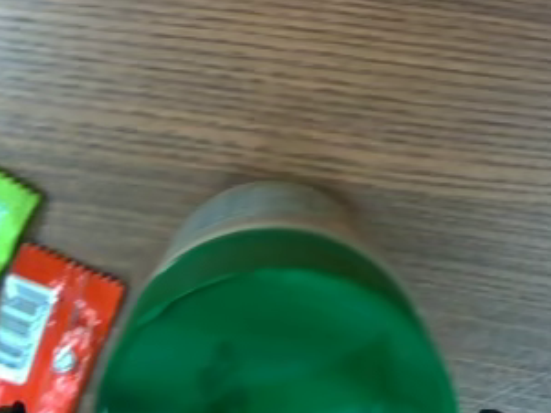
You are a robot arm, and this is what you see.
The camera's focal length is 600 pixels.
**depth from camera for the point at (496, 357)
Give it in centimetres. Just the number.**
19

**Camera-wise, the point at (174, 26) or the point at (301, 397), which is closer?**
point at (301, 397)

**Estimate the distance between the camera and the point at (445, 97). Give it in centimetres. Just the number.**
17

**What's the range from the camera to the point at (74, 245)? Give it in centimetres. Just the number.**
18

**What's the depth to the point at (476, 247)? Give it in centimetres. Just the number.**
18

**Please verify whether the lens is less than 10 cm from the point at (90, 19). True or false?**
False

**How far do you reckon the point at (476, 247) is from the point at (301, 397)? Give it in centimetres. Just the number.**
10

